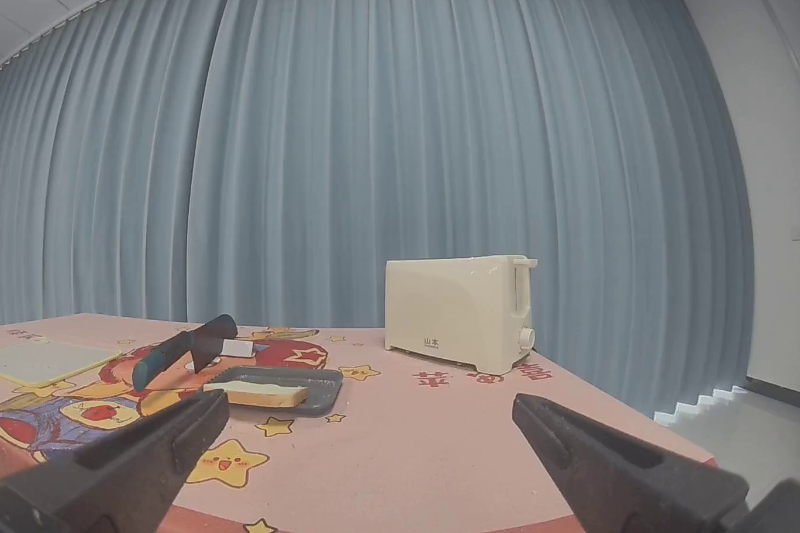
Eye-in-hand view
If the bread slice located at (242, 393) should be pushed away from the toaster located at (449, 308), do the fingers go on its left or right side in the camera image?
a. left
b. right

b

From which side of the photo should a sideways-moving cover start so that the toaster located at (449, 308) stays visible longer than the bread slice located at (242, 393), left or right?
a. right
b. left

b

If a waterline drawn on the image rose steadily from its bottom edge, which of the bread slice located at (242, 393) or the toaster located at (449, 308) would it reach last?
a. the toaster
b. the bread slice

a

